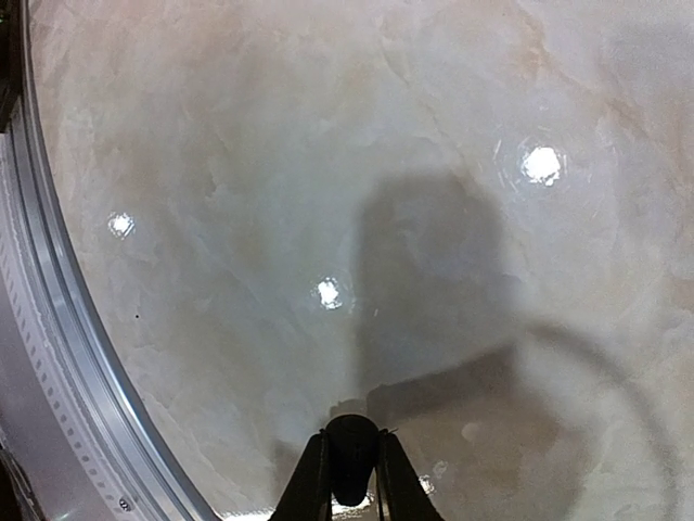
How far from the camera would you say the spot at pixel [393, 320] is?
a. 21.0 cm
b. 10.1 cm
b. 10.1 cm
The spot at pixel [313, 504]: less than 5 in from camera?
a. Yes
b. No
a. Yes
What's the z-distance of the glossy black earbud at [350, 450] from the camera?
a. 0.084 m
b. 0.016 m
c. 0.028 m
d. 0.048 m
a. 0.084 m
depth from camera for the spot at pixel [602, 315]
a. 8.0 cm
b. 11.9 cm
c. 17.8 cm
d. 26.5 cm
a. 8.0 cm
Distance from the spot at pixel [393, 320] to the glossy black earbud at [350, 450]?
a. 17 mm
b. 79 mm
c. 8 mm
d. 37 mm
d. 37 mm
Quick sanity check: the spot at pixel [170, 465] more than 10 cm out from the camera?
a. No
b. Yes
b. Yes
